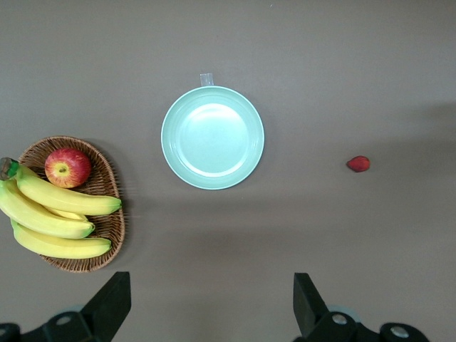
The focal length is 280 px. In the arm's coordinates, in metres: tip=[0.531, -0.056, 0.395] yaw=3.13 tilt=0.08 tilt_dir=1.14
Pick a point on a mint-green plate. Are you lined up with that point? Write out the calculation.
Mint-green plate: pixel (212, 132)
Going straight down, the gripper lands at: (231, 174)
Offset right in the image ≈ -0.036 m
Offset up in the image ≈ 0.084 m
Image right, in the arm's axes = (cos(yaw), sin(yaw)) = (cos(3.13), sin(3.13)) = (-1.000, 0.012)
Image up, in the arm's axes = (-sin(yaw), cos(yaw)) = (-0.012, -1.000)
Move = offset right × image right + offset up × image up = -0.036 × (-1.000, 0.012) + 0.084 × (-0.012, -1.000) = (0.035, -0.084) m
Goal = tip + move = (0.531, -0.056) + (0.035, -0.084) = (0.566, -0.140) m
Length of the move = √(0.035² + (-0.084)²) = 0.091 m
Lined up (within 0.02 m)? 0.091 ≥ 0.02, so no
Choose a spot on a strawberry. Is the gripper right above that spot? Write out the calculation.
Strawberry: pixel (360, 164)
Going straight down, the gripper lands at: (231, 174)
Offset right in the image ≈ 0.246 m
Offset up in the image ≈ 0.019 m
Image right, in the arm's axes = (cos(yaw), sin(yaw)) = (cos(3.13), sin(3.13)) = (-1.000, 0.012)
Image up, in the arm's axes = (-sin(yaw), cos(yaw)) = (-0.012, -1.000)
Move = offset right × image right + offset up × image up = 0.246 × (-1.000, 0.012) + 0.019 × (-0.012, -1.000) = (-0.246, -0.016) m
Goal = tip + move = (0.531, -0.056) + (-0.246, -0.016) = (0.285, -0.072) m
Length of the move = √((-0.246)² + (-0.016)²) = 0.247 m
Lined up (within 0.02 m)? 0.247 ≥ 0.02, so no
